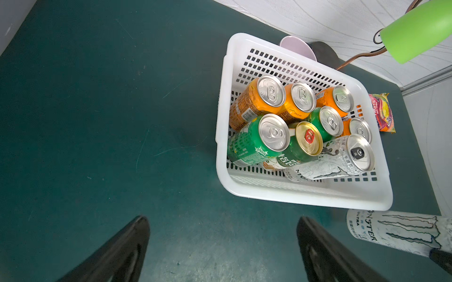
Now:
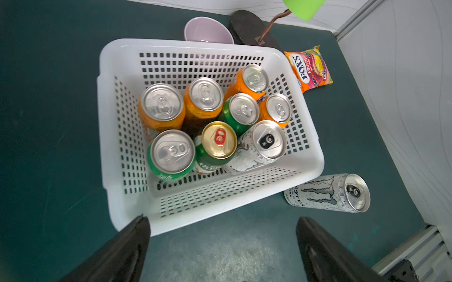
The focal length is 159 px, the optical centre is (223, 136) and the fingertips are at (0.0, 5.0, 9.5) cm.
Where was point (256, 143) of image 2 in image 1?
[349, 151]
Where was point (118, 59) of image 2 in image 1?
[237, 48]
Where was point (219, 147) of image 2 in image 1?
[308, 145]
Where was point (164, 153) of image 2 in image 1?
[267, 131]
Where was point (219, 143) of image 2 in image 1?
[308, 141]
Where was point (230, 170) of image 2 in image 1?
[292, 175]
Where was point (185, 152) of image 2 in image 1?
[282, 137]
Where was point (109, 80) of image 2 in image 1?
[231, 61]
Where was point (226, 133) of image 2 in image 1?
[314, 135]
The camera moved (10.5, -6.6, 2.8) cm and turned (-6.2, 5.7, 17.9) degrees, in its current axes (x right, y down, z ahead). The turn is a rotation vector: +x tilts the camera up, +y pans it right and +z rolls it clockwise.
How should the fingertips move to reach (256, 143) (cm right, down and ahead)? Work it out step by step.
Same point in image 1: (349, 151)
Lens distortion: small
Without the rotation = (349, 151) rotated by (6.2, -5.7, -17.9) degrees = (322, 99)
Shift in x = 322 - 256 = 66 px
Pixels from centre = 322 - 223 = 99 px
Depth = (focal length * move right - pixels from centre * move ahead) / shift = (159 * 10.5 - 99 * 2.8) / 66 = (1669.5 - 277.2) / 66 = 1392.3 / 66 = 21.1 cm
Right of the camera = (x - centre x) * depth / focal length = (256 - 223) * 21.1 / 159 = 4.4 cm
Down from the camera = (y - centre y) * depth / focal length = (143 - 136) * 21.1 / 159 = 0.9 cm
Offset = (right, down, depth) - fingertips = (4.4, 0.9, 21.1) - (0.0, 5.0, 9.5) = (4.4, -4.1, 11.6) cm
Would the fingertips close on that exact spot? no
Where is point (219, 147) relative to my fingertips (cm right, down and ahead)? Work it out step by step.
Same point in image 1: (308, 145)
Lens distortion: small
Without the rotation = (308, 145) rotated by (6.2, -5.7, -17.9) degrees = (286, 105)
Shift in x = 286 - 219 = 67 px
Pixels from centre = 286 - 223 = 63 px
Depth = (focal length * move right - pixels from centre * move ahead) / shift = (159 * 10.5 - 63 * 2.8) / 67 = (1669.5 - 176.4) / 67 = 1493.1 / 67 = 22.3 cm
Right of the camera = (x - centre x) * depth / focal length = (219 - 223) * 22.3 / 159 = -0.6 cm
Down from the camera = (y - centre y) * depth / focal length = (147 - 136) * 22.3 / 159 = 1.5 cm
Offset = (right, down, depth) - fingertips = (-0.6, 1.5, 22.3) - (0.0, 5.0, 9.5) = (-0.6, -3.5, 12.8) cm
Would the fingertips close on that exact spot? no
